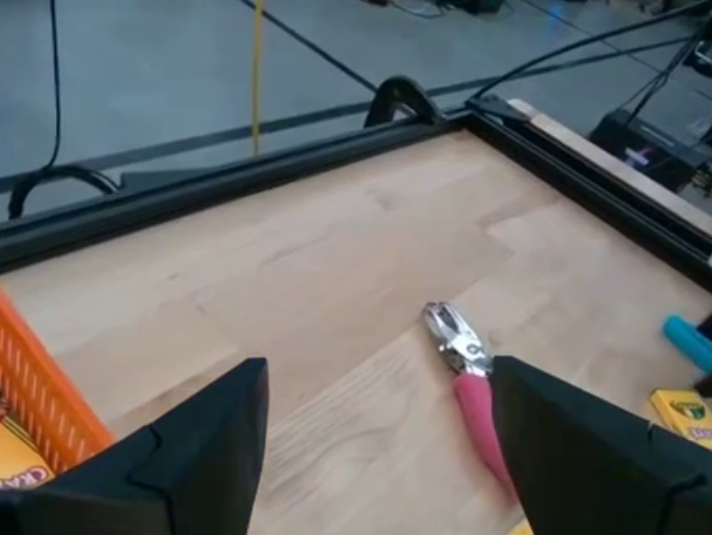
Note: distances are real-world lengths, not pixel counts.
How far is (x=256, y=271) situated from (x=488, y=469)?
18.4cm

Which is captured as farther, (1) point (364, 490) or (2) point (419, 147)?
(2) point (419, 147)

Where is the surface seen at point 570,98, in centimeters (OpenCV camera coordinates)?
(135.8, -107.2, 351.9)

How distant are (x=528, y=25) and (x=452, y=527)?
5.433 meters

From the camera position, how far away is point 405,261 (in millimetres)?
409

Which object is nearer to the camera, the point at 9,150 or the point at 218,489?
the point at 218,489

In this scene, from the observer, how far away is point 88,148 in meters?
1.773

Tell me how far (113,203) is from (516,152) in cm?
43.2

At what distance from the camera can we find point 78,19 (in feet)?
8.007

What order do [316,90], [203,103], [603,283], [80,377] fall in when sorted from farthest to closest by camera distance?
[316,90] → [203,103] → [603,283] → [80,377]

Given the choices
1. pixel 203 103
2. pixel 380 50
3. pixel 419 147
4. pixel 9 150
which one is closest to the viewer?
pixel 419 147

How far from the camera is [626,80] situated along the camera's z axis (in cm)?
421.1

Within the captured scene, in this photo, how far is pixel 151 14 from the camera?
2.718 m

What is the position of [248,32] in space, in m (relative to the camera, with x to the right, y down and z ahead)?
(-0.592, -1.279, 2.924)

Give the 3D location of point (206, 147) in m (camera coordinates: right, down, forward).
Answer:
(-0.560, -0.448, 1.989)

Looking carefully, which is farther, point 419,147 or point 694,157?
point 694,157

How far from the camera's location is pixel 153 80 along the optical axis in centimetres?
223.3

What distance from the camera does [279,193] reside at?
422mm

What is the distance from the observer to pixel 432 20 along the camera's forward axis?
13.600 ft

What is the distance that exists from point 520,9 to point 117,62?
4.403m

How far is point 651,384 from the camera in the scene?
1.287 feet

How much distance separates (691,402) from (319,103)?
2.376 meters

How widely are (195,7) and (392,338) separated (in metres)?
3.133
